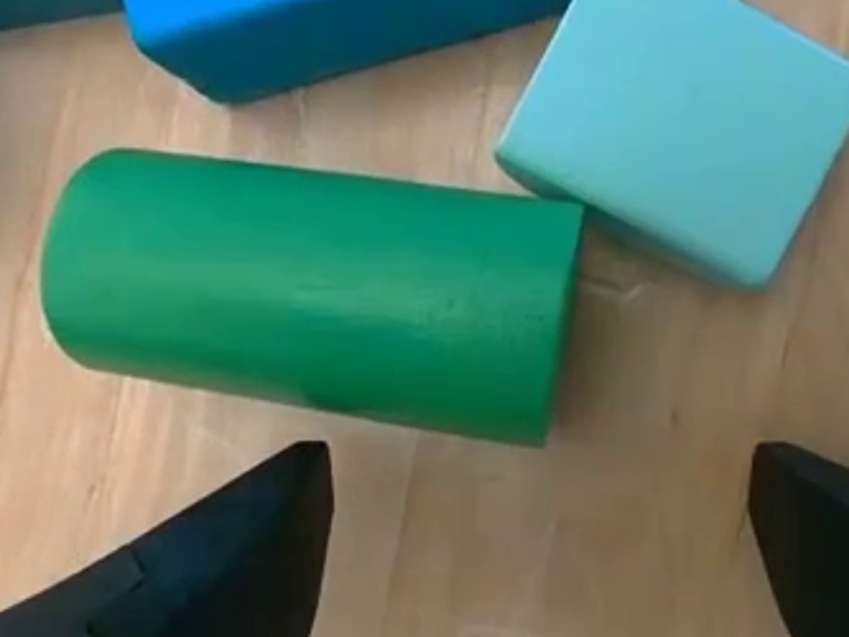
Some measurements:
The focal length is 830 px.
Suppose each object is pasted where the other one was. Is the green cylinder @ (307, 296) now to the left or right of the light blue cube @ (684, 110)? Right
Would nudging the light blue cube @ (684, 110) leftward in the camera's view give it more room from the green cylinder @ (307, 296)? No
